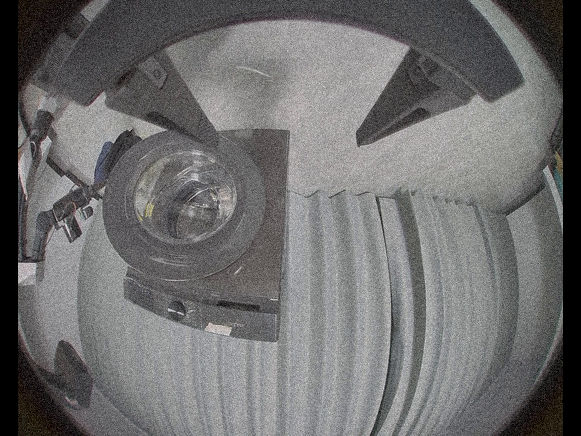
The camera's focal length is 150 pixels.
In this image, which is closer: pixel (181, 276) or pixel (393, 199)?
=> It looks like pixel (181, 276) is nearer.
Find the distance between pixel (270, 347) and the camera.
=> 0.720 m, roughly.
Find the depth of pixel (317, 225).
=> Approximately 1.020 m.
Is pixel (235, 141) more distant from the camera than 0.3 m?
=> Yes
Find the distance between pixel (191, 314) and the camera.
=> That's 0.320 m.
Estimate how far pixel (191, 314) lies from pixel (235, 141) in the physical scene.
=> Straight line: 0.669 m.
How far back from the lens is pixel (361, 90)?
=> That's 0.448 m.
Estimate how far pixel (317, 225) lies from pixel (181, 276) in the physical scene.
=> My estimate is 0.843 m.
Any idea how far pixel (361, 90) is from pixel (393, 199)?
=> roughly 0.918 m
